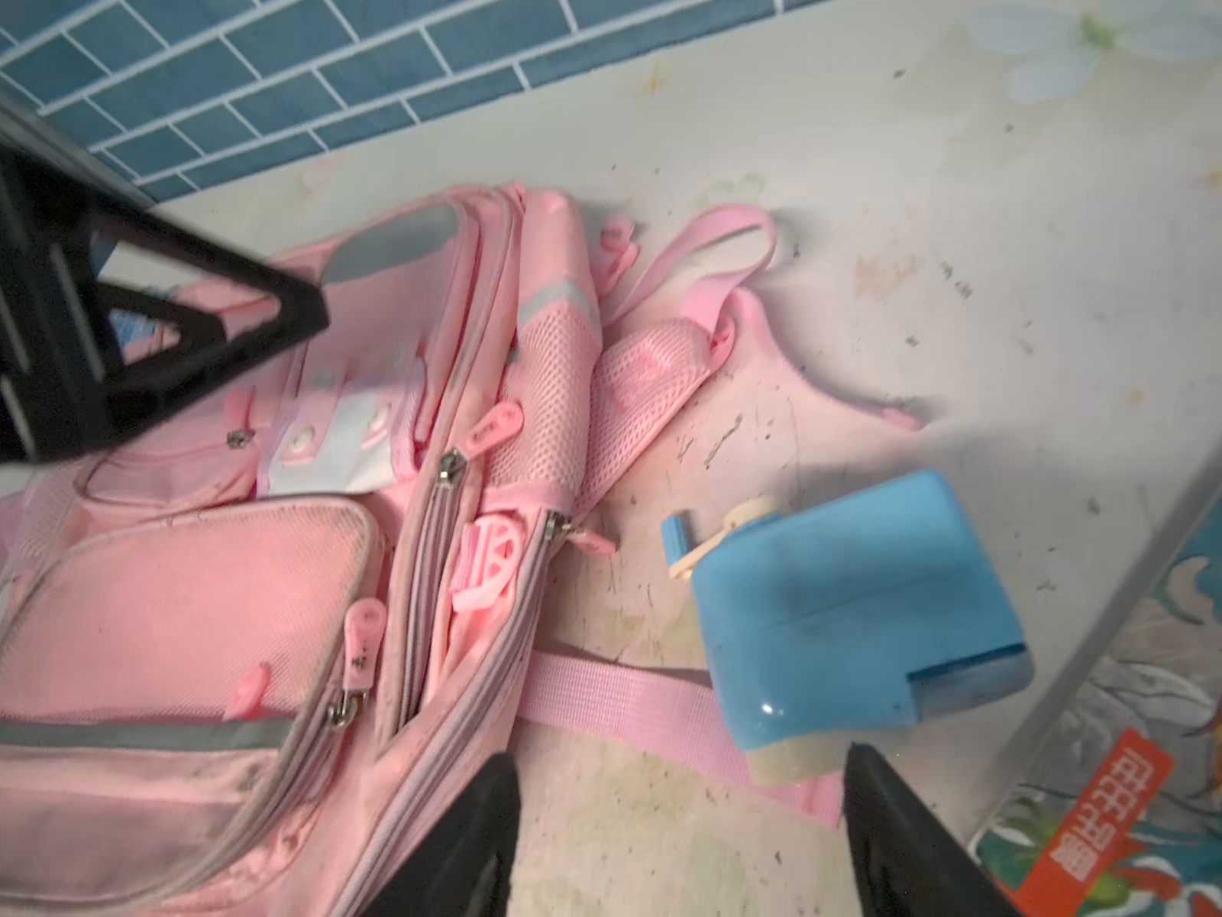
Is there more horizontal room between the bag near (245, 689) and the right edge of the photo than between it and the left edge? yes
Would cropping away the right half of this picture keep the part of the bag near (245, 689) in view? yes
